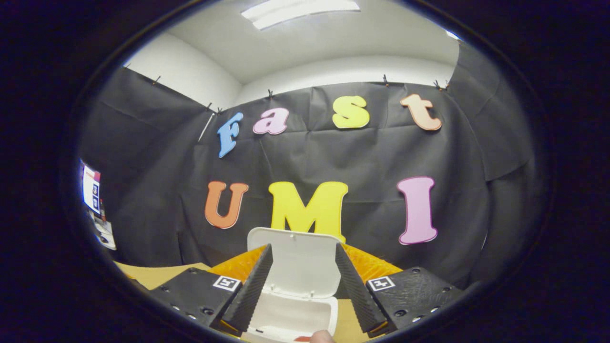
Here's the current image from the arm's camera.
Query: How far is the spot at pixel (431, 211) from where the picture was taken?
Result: The range from the camera to the spot at pixel (431, 211) is 40.9 cm.
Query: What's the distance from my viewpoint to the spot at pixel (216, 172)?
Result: The spot at pixel (216, 172) sits 81.1 cm from the camera.
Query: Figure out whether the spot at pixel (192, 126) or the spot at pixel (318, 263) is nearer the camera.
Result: When the spot at pixel (318, 263) and the spot at pixel (192, 126) are compared by distance to the camera, the closer is the spot at pixel (318, 263).
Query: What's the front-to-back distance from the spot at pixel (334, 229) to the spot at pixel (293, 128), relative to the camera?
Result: Subtracting the depth of the spot at pixel (334, 229) from that of the spot at pixel (293, 128) gives 21.7 cm.
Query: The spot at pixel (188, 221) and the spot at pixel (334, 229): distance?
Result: Straight-line distance, the spot at pixel (188, 221) to the spot at pixel (334, 229): 89.3 cm.
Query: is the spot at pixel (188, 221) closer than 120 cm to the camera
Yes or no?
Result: yes
